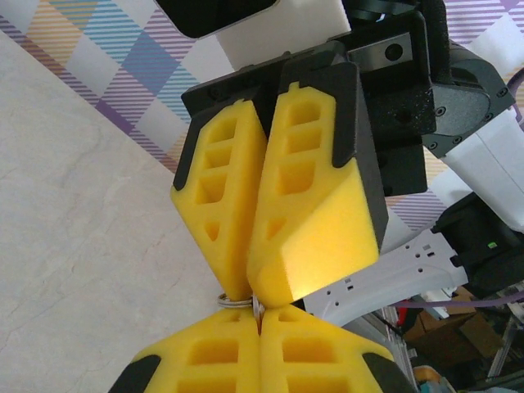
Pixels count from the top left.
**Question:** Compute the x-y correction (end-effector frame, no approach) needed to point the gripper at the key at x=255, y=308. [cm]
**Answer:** It needs 0.1 cm to the left and 1.1 cm up.

